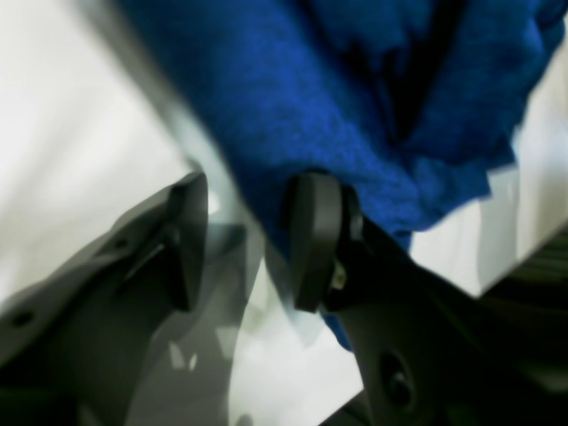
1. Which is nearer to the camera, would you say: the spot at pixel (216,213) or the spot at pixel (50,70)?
The spot at pixel (50,70)
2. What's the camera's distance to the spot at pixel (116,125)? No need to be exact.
About 99 millimetres
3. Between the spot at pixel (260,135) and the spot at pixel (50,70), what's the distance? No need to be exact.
About 65 millimetres
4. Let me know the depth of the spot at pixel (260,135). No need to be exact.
About 114 millimetres
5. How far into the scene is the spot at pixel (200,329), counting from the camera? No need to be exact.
About 125 millimetres
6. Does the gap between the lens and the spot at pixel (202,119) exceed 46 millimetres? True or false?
True
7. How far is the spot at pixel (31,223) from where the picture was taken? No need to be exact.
About 86 millimetres
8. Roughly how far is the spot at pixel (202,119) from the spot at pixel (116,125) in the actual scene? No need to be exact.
About 29 millimetres
